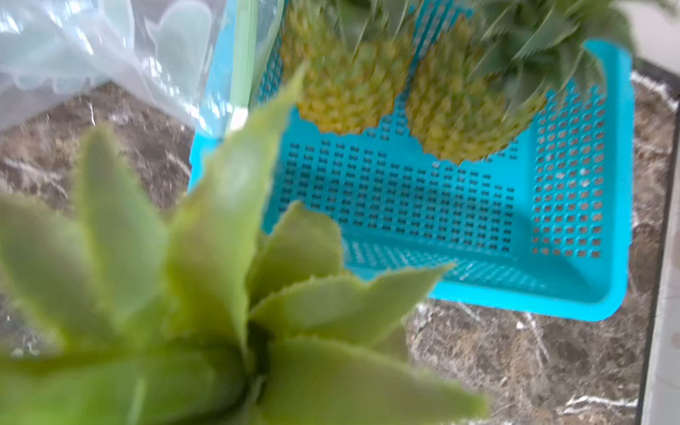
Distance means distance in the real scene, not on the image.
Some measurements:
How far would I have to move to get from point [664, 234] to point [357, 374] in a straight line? 22.1 inches.
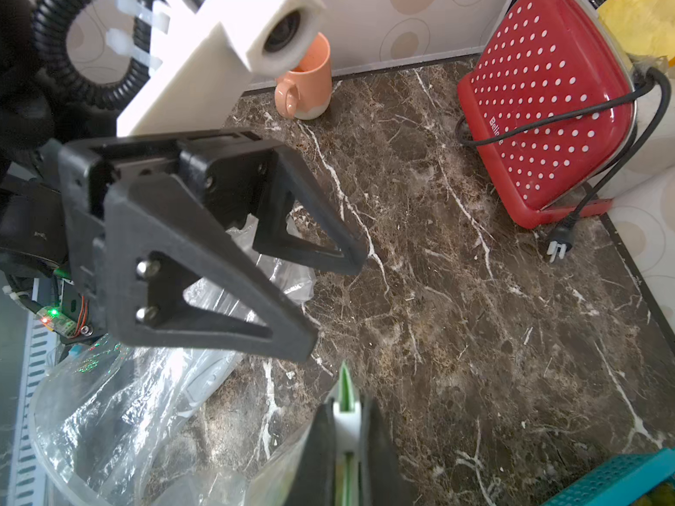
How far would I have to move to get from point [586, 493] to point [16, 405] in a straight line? 25.7 inches.
